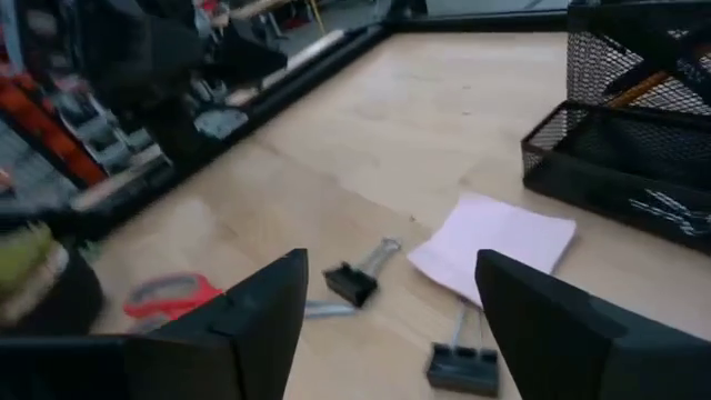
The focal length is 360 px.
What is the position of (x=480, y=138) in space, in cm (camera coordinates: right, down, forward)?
(10.6, -5.5, 31.0)

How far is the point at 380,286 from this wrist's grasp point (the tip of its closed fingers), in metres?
0.13

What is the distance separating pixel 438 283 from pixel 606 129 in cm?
15.2

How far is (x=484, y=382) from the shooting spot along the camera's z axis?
165mm

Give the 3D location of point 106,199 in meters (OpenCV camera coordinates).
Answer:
(-0.304, -0.002, 0.429)

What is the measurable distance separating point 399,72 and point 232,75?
0.784 feet

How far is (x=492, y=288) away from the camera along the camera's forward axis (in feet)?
0.30

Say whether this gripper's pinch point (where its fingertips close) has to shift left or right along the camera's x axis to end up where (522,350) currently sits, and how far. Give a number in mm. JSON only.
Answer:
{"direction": "right", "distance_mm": 26}

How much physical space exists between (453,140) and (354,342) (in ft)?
0.64

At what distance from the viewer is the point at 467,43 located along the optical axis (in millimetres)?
459

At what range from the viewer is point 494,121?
0.32 m

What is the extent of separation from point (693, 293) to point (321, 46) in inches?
23.18

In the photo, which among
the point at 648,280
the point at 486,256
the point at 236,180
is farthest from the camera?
the point at 236,180

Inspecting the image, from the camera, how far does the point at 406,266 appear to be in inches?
9.42

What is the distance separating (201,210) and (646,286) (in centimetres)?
37.1

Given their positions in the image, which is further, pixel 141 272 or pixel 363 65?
pixel 363 65

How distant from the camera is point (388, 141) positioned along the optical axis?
1.163 feet

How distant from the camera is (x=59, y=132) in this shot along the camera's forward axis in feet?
5.50

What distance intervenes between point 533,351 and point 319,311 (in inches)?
6.91

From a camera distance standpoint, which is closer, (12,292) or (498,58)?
(12,292)

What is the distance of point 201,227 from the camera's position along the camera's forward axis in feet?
1.17

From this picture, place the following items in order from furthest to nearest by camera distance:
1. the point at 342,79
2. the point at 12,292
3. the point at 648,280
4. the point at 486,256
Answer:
the point at 342,79 > the point at 12,292 > the point at 648,280 > the point at 486,256

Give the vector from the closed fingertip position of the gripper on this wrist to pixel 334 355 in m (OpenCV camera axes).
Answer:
(-0.024, 0.072, 0.100)

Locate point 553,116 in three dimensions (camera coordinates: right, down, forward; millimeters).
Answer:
(136, -59, 246)

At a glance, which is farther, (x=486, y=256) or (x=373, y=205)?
(x=373, y=205)

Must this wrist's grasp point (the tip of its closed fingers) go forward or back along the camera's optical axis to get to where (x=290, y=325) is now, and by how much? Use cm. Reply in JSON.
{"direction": "back", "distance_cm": 2.2}

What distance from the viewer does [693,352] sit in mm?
43
